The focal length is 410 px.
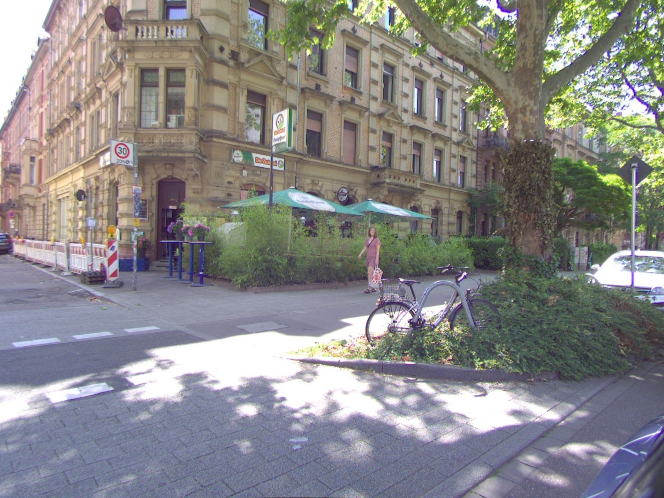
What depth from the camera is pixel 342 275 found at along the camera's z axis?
12704 millimetres

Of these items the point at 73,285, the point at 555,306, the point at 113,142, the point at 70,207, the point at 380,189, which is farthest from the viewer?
the point at 70,207

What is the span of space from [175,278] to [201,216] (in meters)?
3.16

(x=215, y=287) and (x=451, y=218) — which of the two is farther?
(x=451, y=218)

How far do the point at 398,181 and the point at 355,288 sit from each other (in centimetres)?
1169

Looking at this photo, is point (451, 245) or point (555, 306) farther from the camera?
point (451, 245)

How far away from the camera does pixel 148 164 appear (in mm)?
15624

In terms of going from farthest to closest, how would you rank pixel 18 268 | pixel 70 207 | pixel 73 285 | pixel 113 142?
pixel 70 207, pixel 18 268, pixel 73 285, pixel 113 142

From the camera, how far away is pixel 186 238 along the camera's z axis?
11.9 meters

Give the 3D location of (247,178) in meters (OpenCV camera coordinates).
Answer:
(-3.53, -2.83, 16.87)

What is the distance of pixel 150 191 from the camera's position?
15.7 m

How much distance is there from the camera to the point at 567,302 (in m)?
6.12

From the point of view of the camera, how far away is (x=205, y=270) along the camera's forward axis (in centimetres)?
1279

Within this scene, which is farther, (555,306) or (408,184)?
(408,184)

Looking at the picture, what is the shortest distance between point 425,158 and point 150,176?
16808 mm

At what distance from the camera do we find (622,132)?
42.6m

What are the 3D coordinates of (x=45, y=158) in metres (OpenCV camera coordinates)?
(-22.18, -6.75, 30.39)

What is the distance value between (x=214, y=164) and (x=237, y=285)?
6.84m

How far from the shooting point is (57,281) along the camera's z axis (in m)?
12.3

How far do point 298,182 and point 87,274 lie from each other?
32.6 ft

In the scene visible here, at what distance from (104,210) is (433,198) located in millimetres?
19009

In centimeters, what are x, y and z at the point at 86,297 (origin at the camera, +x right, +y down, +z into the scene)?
(-609, 116, 981)

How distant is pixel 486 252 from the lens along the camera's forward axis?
20.4m
